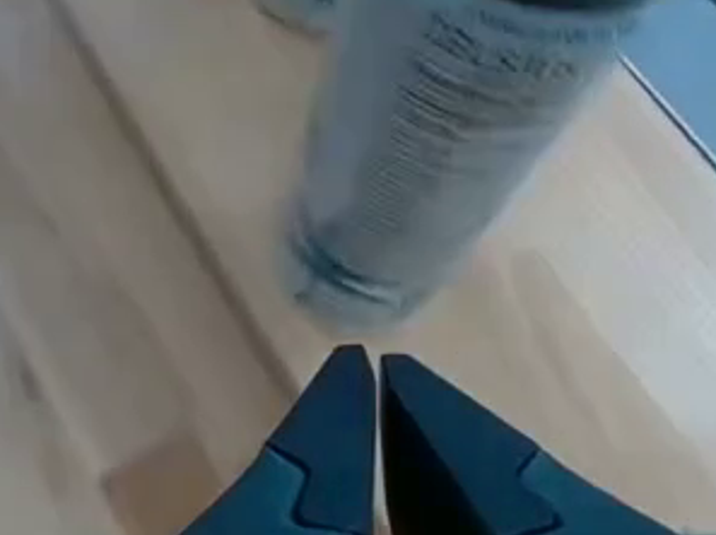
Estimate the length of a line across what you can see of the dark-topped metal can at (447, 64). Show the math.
True size ≈ 4.8 cm
Opposite edges: (344, 28), (572, 108)
Apparent size = √((572 − 344)² + (108 − 28)²) = 242 px
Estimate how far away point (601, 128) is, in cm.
32.2
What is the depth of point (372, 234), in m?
0.205
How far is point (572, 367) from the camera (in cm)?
27.2
